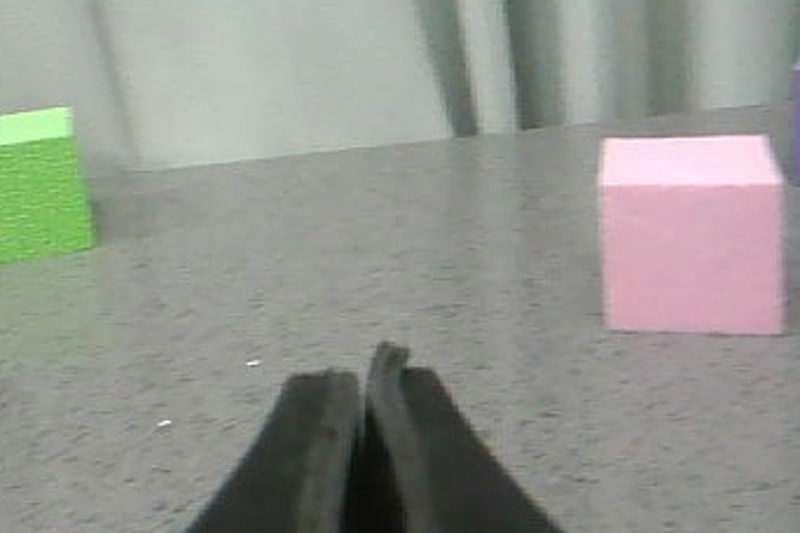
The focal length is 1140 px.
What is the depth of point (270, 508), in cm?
8.8
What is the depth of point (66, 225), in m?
0.568
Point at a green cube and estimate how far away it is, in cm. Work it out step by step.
Location: (12, 162)
Opposite edges: (3, 114), (31, 256)
Span in the image = sqrt((31 - 3)^2 + (256 - 114)^2) = 145 px
Real span: about 7.5 cm
Distance from the camera = focal length * real span / span in the image = 1140 * 7.5 / 145 = 59.0 cm
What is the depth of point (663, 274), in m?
0.423
